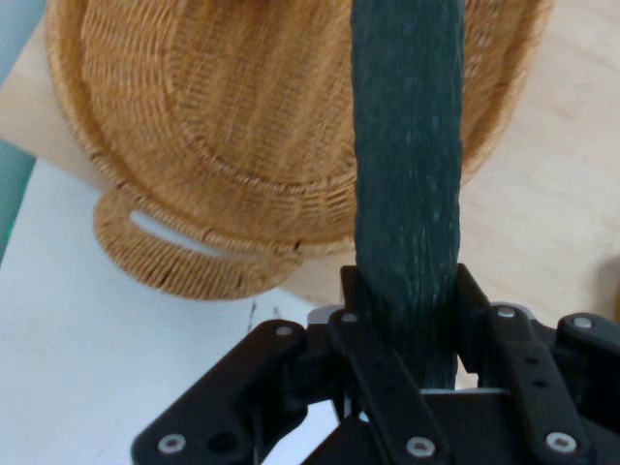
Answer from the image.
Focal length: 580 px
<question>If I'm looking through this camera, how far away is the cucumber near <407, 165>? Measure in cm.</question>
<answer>roughly 16.4 cm</answer>
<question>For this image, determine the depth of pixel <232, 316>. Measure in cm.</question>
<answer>roughly 39.7 cm</answer>
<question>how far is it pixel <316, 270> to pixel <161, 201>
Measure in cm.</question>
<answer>roughly 10.9 cm</answer>
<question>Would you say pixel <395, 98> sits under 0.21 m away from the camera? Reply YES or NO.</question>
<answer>YES</answer>
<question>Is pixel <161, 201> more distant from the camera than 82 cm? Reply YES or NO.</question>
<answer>NO</answer>
